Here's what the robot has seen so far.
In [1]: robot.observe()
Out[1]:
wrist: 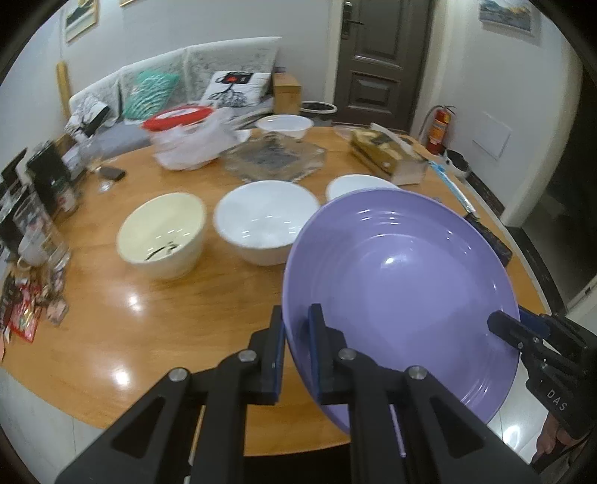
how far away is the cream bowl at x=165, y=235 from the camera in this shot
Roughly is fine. 28 cm
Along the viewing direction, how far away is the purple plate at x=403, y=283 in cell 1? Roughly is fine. 17 cm
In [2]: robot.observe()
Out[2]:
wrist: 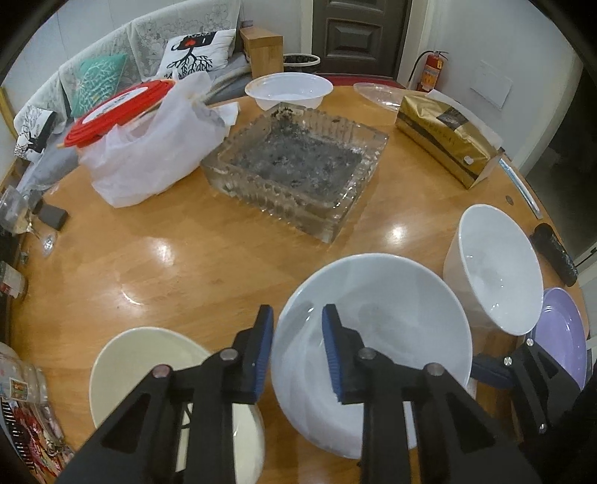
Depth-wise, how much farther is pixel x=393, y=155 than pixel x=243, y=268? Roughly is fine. 7 cm
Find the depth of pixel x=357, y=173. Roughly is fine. 19 cm
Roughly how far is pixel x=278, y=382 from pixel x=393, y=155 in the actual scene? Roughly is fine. 29 cm
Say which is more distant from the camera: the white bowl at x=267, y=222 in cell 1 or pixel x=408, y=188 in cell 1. pixel x=408, y=188 in cell 1
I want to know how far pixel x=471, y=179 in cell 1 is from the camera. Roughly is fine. 138 cm
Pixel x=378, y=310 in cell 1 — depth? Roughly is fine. 16 cm
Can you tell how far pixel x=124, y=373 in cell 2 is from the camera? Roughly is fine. 10 cm
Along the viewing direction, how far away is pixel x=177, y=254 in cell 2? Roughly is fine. 20 cm
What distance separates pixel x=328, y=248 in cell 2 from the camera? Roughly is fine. 20 cm
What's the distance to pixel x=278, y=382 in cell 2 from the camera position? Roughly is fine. 10 cm
